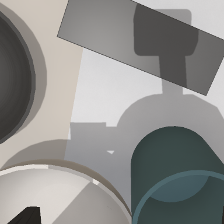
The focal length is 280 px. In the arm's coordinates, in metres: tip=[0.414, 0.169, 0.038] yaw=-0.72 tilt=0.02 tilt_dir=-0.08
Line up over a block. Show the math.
Block: pixel (145, 41)
Where the gripper would land: (130, 130)
Gap right in the image: about 0.009 m
Gap up in the image: about 0.076 m
Image right, in the arm's axes = (cos(yaw), sin(yaw)) = (cos(-0.72), sin(-0.72)) = (0.752, -0.659)
Image up, in the arm's axes = (-sin(yaw), cos(yaw)) = (0.659, 0.752)
Move = gap right * image right + gap up * image up = 0.009 * (0.752, -0.659) + 0.076 * (0.659, 0.752) = (0.057, 0.051) m
Target = tip + move = (0.414, 0.169) + (0.057, 0.051) = (0.471, 0.220) m
Length of the move = sqrt(0.057^2 + 0.051^2) = 0.076 m
Lined up before moving (within 0.02 m)? 0.076 >= 0.02, so no
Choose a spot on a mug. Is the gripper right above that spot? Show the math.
Mug: pixel (185, 193)
Where the gripper would land: (130, 130)
Gap right in the image: about 0.051 m
Gap up in the image: about -0.059 m
Image right, in the arm's axes = (cos(yaw), sin(yaw)) = (cos(-0.72), sin(-0.72)) = (0.752, -0.659)
Image up, in the arm's axes = (-sin(yaw), cos(yaw)) = (0.659, 0.752)
Move = gap right * image right + gap up * image up = 0.051 * (0.752, -0.659) + (-0.059) * (0.659, 0.752) = (-0.001, -0.078) m
Target = tip + move = (0.414, 0.169) + (-0.001, -0.078) = (0.413, 0.091) m
Length of the move = sqrt((-0.001)^2 + (-0.078)^2) = 0.078 m
Lined up (within 0.02 m)? 0.078 >= 0.02, so no
